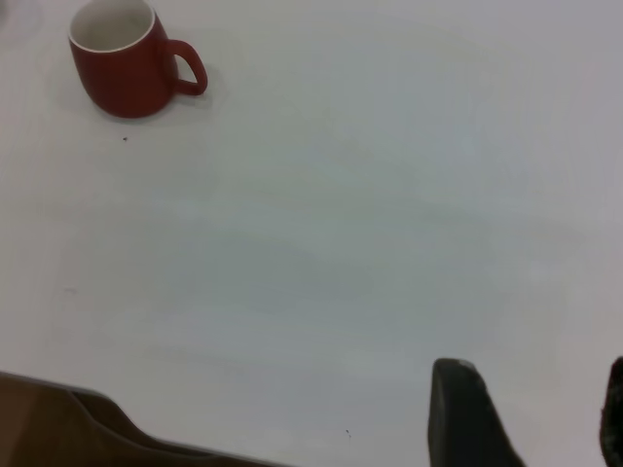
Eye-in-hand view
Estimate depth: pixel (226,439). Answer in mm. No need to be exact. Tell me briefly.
Somewhere near 445 mm.
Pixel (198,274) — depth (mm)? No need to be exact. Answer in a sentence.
The camera is 511 mm from pixel (198,274).
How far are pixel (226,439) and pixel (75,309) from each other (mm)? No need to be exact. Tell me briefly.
About 170 mm apart.
